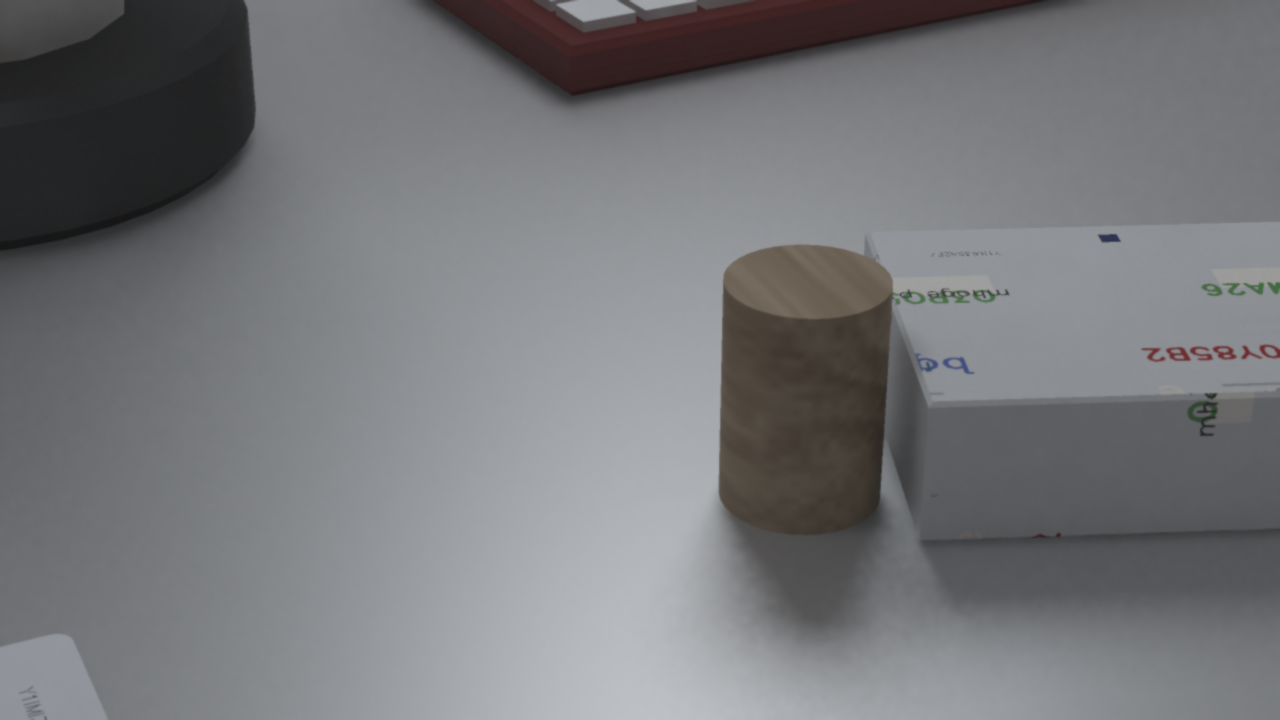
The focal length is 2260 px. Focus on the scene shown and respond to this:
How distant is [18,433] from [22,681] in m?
0.085

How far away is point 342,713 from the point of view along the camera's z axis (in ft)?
1.184

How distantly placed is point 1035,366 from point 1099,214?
13.8 centimetres

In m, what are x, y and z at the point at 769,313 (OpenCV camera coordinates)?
(0.022, -0.008, 0.389)

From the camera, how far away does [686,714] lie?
0.361 metres

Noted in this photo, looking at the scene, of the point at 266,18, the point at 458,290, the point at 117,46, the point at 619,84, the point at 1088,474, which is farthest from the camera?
the point at 266,18

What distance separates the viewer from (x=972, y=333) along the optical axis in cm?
41.6

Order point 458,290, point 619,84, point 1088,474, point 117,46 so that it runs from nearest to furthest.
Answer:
point 1088,474 → point 458,290 → point 117,46 → point 619,84

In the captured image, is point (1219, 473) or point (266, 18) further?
point (266, 18)

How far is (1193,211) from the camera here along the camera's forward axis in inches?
21.04

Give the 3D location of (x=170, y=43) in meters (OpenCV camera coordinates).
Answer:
(-0.111, -0.075, 0.533)

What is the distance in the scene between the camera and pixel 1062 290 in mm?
431

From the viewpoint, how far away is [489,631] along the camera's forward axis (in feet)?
1.251

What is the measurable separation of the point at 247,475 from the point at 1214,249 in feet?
0.636

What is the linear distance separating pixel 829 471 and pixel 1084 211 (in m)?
0.159

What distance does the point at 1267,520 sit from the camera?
0.408 metres

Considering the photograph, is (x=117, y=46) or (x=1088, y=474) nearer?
(x=1088, y=474)

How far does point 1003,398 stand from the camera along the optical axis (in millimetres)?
394

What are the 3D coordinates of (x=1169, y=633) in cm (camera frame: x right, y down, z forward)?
(8.9, 4.6, 38.1)

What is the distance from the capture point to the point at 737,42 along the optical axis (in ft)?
2.021

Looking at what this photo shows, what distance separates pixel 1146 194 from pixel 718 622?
210 millimetres

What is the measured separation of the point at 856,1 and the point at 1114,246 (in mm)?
200
